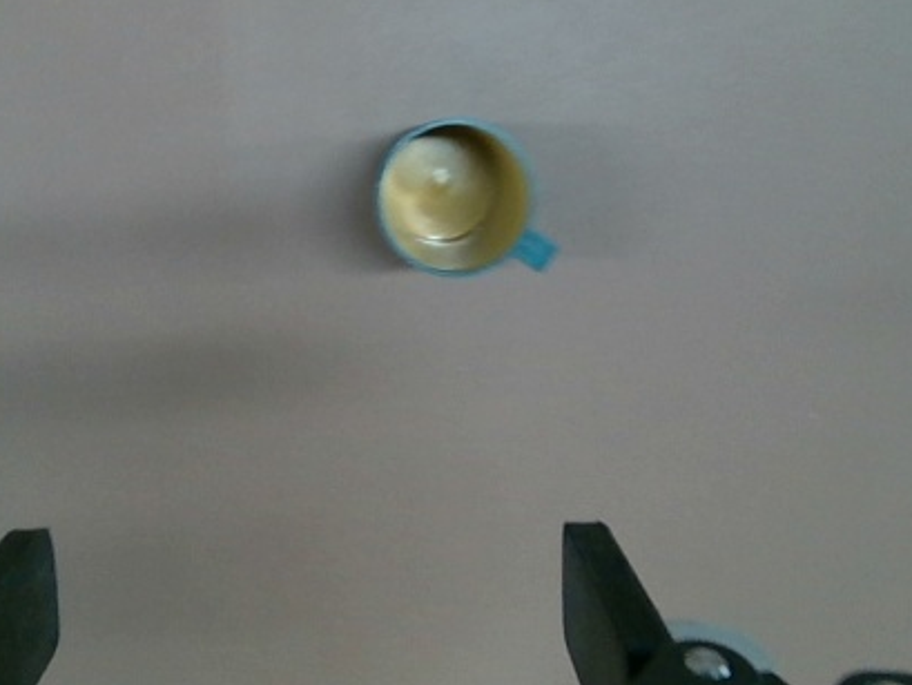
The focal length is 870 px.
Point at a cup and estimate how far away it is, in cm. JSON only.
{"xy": [458, 184], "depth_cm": 54.1}
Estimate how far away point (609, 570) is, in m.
0.128
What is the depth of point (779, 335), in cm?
55.7
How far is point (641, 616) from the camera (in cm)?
11.6
